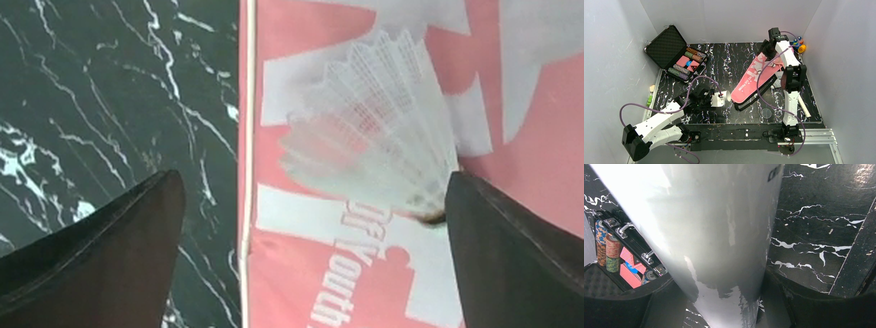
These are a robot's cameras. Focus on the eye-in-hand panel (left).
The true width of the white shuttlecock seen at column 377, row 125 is 6.0 centimetres.
